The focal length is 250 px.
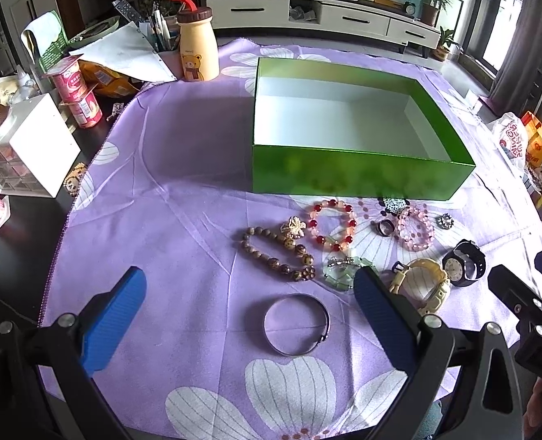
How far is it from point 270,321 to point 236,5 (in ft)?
6.223

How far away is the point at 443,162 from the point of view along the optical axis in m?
0.227

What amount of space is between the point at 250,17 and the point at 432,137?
1718mm

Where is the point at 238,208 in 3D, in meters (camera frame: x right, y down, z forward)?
(-0.035, -0.013, 0.269)

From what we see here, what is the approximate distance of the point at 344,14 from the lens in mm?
1368

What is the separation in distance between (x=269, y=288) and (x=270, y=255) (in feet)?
0.111

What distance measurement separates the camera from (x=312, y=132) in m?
0.338

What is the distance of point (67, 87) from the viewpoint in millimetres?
252

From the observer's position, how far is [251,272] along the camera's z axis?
23.6cm

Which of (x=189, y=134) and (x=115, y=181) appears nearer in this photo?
(x=115, y=181)

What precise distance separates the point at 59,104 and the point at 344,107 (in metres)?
0.487

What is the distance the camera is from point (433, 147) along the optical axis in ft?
1.039

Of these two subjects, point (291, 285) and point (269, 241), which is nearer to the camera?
point (291, 285)

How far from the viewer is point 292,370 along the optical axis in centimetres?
19.1

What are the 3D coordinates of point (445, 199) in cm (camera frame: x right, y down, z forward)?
(24.3, -2.2, 28.8)

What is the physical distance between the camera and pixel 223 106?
36.1 centimetres

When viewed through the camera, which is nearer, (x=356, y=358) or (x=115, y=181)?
(x=356, y=358)
